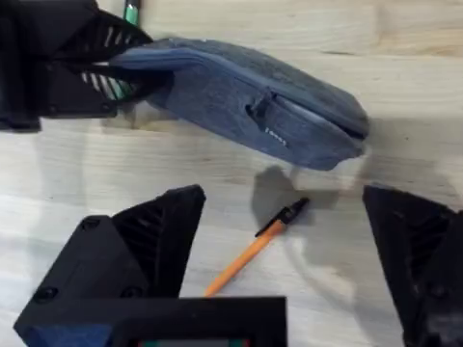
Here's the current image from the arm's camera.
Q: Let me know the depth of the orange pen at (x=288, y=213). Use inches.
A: Around 13.4 inches
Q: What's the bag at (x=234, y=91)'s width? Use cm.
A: Around 8.1 centimetres
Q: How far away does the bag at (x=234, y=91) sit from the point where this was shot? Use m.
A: Around 0.278 metres
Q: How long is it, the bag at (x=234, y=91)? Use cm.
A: Around 19.7 centimetres
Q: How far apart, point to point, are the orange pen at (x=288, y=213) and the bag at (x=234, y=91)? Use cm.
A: Around 12.9 centimetres
